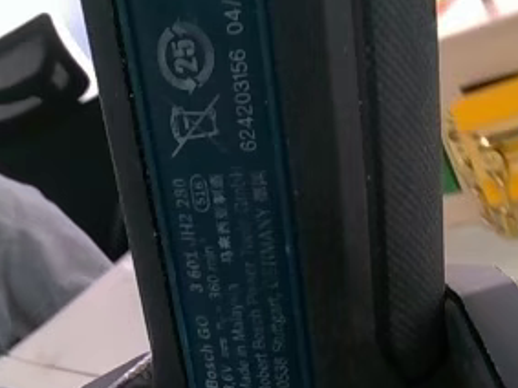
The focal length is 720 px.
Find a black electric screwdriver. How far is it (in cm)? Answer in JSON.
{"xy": [259, 4], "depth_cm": 5.8}
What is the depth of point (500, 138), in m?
0.39
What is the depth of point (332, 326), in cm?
6.7
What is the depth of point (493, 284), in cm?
7.7
